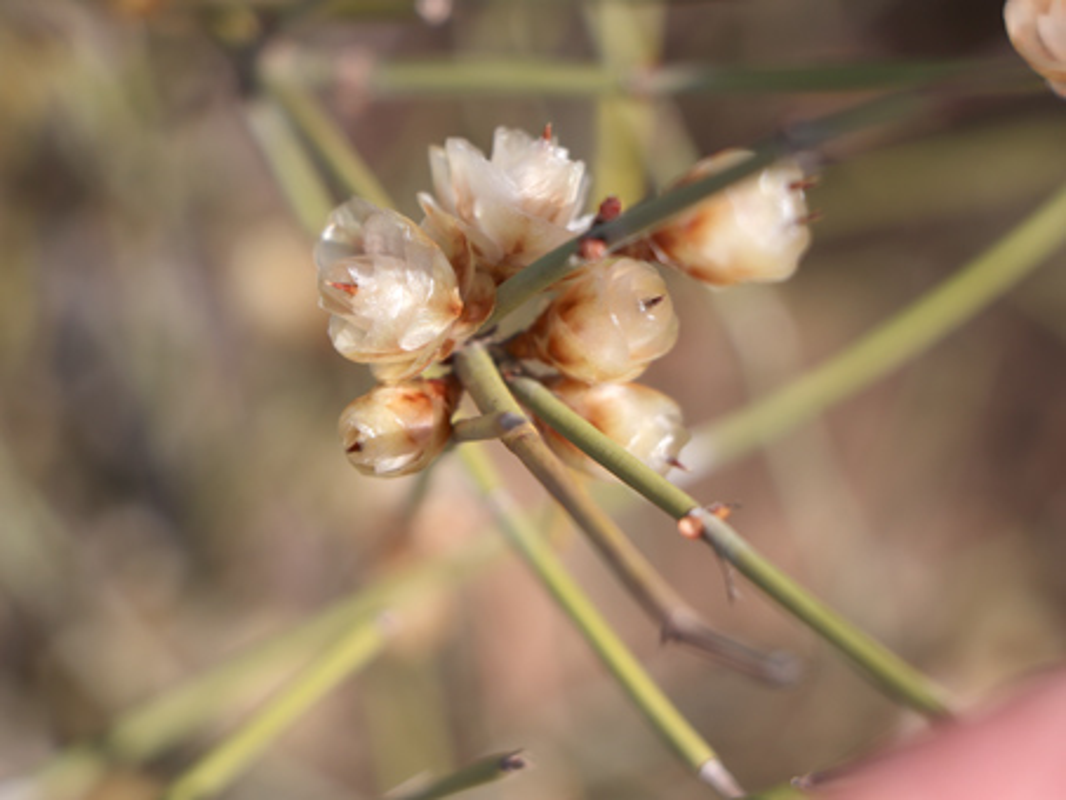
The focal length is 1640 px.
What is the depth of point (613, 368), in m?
0.095
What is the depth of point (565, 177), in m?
0.096
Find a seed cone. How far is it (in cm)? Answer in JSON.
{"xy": [603, 323], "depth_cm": 9.4}
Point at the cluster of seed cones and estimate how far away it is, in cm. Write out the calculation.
Location: (580, 321)
Endpoints: (330, 335), (805, 236)
Apparent size = sqrt((805 - 330)**2 + (335 - 236)**2) = 485 px
Real size ~ 2.8 cm
Depth = focal length * real size / apparent size = 1640 * 2.8 / 485 = 9.5 cm
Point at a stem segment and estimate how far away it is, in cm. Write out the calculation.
Location: (737, 554)
Endpoints: (516, 380), (944, 714)
Apparent size = sqrt((944 - 516)**2 + (714 - 380)**2) = 543 px
Real size ~ 3.1 cm
Depth = focal length * real size / apparent size = 1640 * 3.1 / 543 = 9.4 cm
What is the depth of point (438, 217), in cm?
9.6
